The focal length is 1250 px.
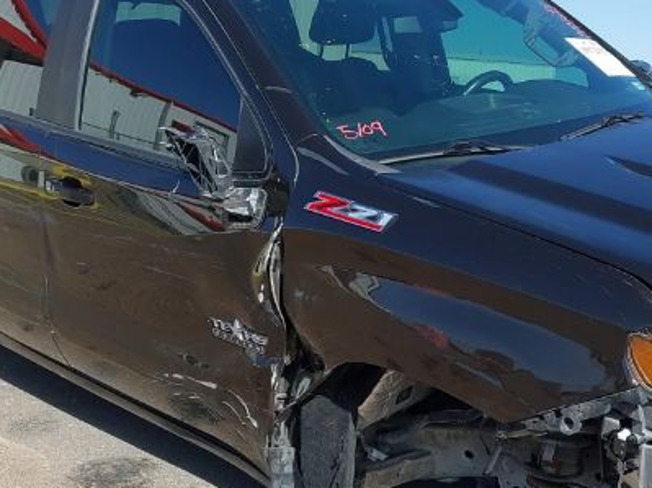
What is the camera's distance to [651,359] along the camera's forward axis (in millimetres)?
2884

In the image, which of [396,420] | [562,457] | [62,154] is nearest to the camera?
[562,457]

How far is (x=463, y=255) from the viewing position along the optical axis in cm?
320

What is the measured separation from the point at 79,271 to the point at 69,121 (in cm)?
54

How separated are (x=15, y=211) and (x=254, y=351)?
53.8 inches

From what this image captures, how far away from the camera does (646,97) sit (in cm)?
465

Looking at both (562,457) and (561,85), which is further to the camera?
(561,85)

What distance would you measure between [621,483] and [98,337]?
2.09 metres

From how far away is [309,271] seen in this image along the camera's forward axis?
141 inches

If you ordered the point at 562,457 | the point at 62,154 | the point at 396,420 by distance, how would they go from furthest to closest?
the point at 62,154 > the point at 396,420 > the point at 562,457

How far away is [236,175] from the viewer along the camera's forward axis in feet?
12.5

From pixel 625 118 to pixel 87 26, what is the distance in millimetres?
1936

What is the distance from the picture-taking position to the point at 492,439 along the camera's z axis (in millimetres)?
3568

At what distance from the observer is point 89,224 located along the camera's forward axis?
432 cm

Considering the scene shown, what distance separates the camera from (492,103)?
4.18 meters

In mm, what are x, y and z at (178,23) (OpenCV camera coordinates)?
(-485, -731, 4193)

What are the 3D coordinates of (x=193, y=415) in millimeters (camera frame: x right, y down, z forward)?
(-437, 569, 4160)

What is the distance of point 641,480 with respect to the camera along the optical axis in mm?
2945

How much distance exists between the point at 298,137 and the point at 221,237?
0.39 meters

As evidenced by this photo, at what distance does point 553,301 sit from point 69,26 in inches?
93.8

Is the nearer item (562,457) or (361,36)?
(562,457)

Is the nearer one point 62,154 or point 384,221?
point 384,221

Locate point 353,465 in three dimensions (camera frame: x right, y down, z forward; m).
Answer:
(0.08, 0.66, 3.71)
